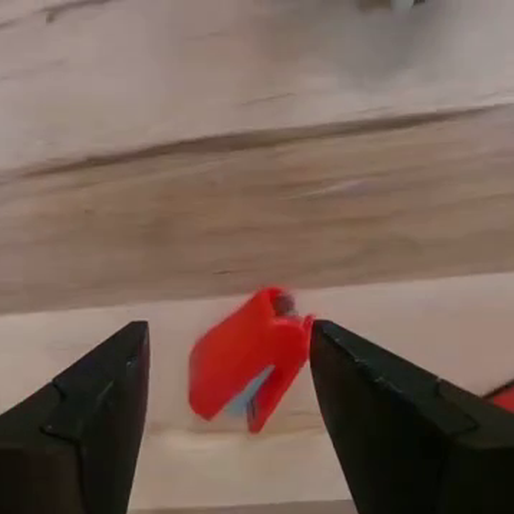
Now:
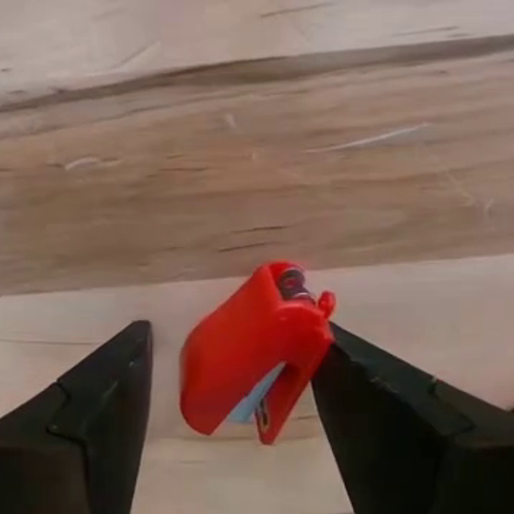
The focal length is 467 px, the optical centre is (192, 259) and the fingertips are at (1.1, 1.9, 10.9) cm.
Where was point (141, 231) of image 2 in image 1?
[154, 260]
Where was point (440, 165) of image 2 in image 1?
[383, 209]
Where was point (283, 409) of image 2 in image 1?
[269, 407]
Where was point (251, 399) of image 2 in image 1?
[244, 397]
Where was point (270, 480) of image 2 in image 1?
[269, 468]
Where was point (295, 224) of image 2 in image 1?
[274, 255]
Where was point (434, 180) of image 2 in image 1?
[380, 220]
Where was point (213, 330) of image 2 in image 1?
[212, 338]
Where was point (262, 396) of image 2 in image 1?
[252, 395]
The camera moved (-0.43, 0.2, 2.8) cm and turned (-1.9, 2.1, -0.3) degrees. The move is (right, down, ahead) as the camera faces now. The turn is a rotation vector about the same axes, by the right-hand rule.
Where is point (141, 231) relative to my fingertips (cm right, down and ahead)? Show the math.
Same point in image 1: (154, 260)
Lens distortion: small
Corrected for the turn = (154, 260) rotated by (1.9, -2.1, 0.3) degrees = (137, 244)
Disparity in y = 244 - 231 = 13 px
Pixels from centre = 244 - 259 = -15 px
Depth = (focal length · move down - pixels from centre · move ahead) / disparity = (467 · 0.2 - (-15) · 2.8) / 13 = (93.4 - (-42)) / 13 = 135.4 / 13 = 10.4 cm
Right of the camera = (x - centre x) · depth / focal length = (141 - 192) · 10.4 / 467 = -1.1 cm
Down from the camera = (y - centre y) · depth / focal length = (231 - 259) · 10.4 / 467 = -0.6 cm
From the fingertips = (right, down, depth) - fingertips = (-1.1, -0.6, 10.4) - (1.1, 1.9, 10.9) = (-2.2, -2.5, -0.5) cm
If I closed now, would that point be between the fingertips? no
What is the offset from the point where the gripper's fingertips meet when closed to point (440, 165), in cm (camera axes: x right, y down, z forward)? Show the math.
Same point in image 1: (383, 209)
Lens distortion: small
Corrected for the turn = (383, 209) rotated by (1.9, -2.1, 0.3) degrees = (364, 195)
Disparity in x = 364 - 440 = -76 px
Pixels from centre = 364 - 192 = 172 px
Depth = (focal length · move right - pixels from centre · move ahead) / disparity = (467 · (-0.43) - 172 · 2.8) / (-76) = (-200.81 - 481.6) / (-76) = -682.41 / (-76) = 9.0 cm
Right of the camera = (x - centre x) · depth / focal length = (440 - 192) · 9.0 / 467 = 4.8 cm
Down from the camera = (y - centre y) · depth / focal length = (165 - 259) · 9.0 / 467 = -1.8 cm
From the fingertips = (right, down, depth) - fingertips = (4.8, -1.8, 9.0) - (1.1, 1.9, 10.9) = (3.7, -3.7, -1.9) cm
If I closed now, would that point be between the fingertips? no
